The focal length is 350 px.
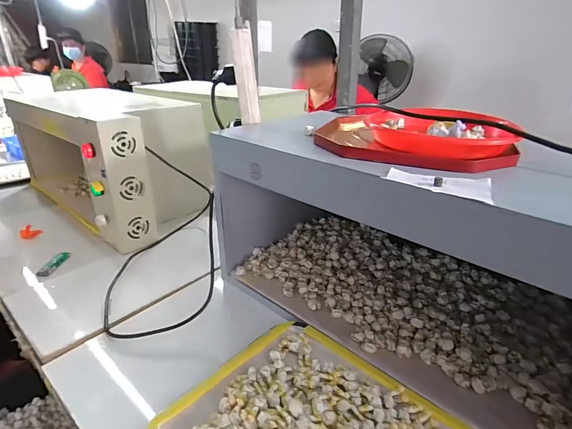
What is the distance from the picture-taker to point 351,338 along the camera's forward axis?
0.503 metres

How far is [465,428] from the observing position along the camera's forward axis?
39.1 centimetres

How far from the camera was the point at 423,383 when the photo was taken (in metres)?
0.452

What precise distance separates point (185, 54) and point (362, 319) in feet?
5.395

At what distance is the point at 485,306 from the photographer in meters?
0.542

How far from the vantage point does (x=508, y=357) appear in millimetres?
454

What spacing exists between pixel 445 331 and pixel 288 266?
0.898ft

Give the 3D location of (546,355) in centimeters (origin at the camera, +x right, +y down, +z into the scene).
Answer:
(33.5, 18.1, 45.2)

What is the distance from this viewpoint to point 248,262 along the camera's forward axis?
0.656m

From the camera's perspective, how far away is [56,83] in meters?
2.212

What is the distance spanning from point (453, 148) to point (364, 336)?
0.910 feet

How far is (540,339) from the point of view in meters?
0.492

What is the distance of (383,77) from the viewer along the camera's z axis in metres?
2.040

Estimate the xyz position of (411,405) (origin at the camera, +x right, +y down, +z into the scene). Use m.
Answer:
(0.146, 0.223, 0.411)

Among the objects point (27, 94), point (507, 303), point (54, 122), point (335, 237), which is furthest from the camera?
point (27, 94)

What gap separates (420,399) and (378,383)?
51 mm

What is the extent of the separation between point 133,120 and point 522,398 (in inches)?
29.07

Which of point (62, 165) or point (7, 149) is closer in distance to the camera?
point (62, 165)

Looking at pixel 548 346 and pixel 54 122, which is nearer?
pixel 548 346

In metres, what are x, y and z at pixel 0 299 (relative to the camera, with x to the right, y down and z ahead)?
(-0.502, 0.149, 0.617)

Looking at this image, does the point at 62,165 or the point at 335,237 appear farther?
the point at 62,165

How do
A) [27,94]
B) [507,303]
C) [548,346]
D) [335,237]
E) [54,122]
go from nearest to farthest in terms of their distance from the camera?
[548,346] < [507,303] < [335,237] < [54,122] < [27,94]

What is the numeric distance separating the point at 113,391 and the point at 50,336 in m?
0.128
